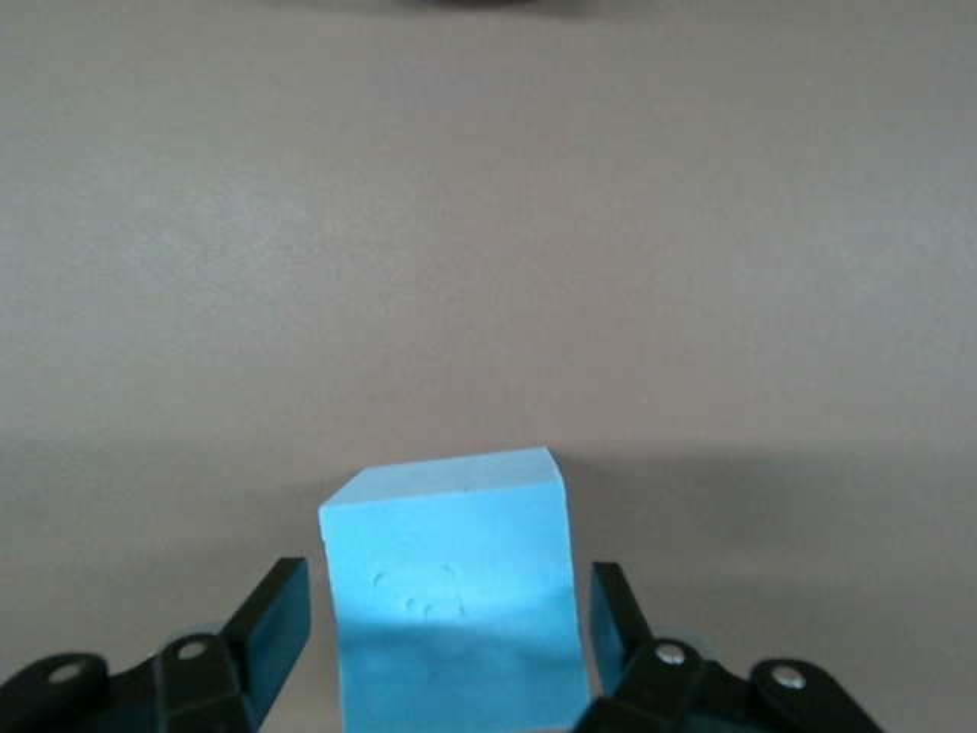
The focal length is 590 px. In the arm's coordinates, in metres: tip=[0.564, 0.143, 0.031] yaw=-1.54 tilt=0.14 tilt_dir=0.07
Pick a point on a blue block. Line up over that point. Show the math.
Blue block: pixel (451, 594)
Spot straight below the gripper: (453, 583)
Error right in the image ~ 0.001 m
Error up in the image ~ 0.007 m
Image right, in the arm's axes = (cos(yaw), sin(yaw)) = (cos(-1.54), sin(-1.54)) = (0.031, -1.000)
Image up, in the arm's axes = (-sin(yaw), cos(yaw)) = (1.000, 0.031)
Move = error right * image right + error up * image up = 0.001 * (0.031, -1.000) + 0.007 * (1.000, 0.031) = (0.007, -0.001) m
New position = tip + move = (0.564, 0.143) + (0.007, -0.001) = (0.571, 0.142) m
Distance to move = sqrt(0.007**2 + (-0.001)**2) = 0.007 m
Lined up to begin with (within 0.02 m)? 0.007 < 0.02, so yes
